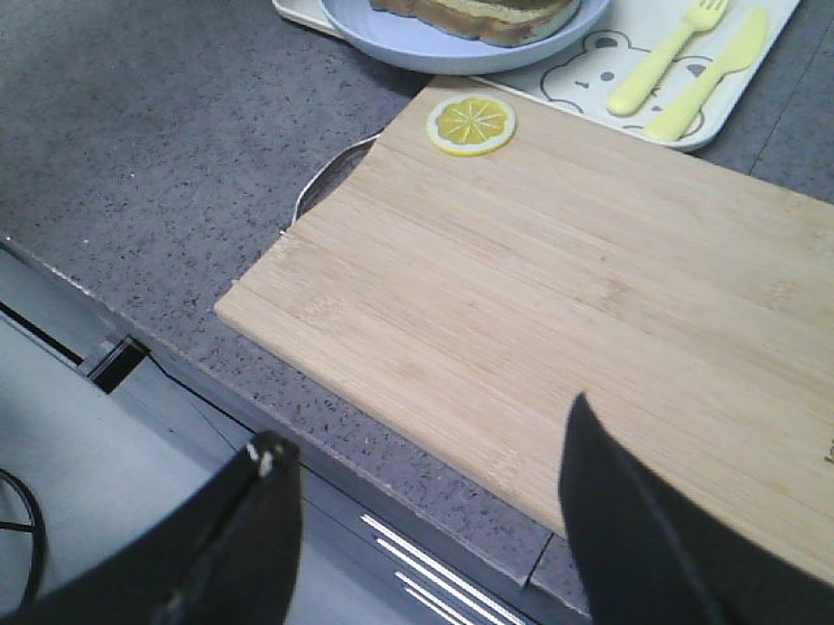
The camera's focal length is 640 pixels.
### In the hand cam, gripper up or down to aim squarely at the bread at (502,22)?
up

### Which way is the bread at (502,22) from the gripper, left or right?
right

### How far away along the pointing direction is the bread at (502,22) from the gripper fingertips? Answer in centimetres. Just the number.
39.7

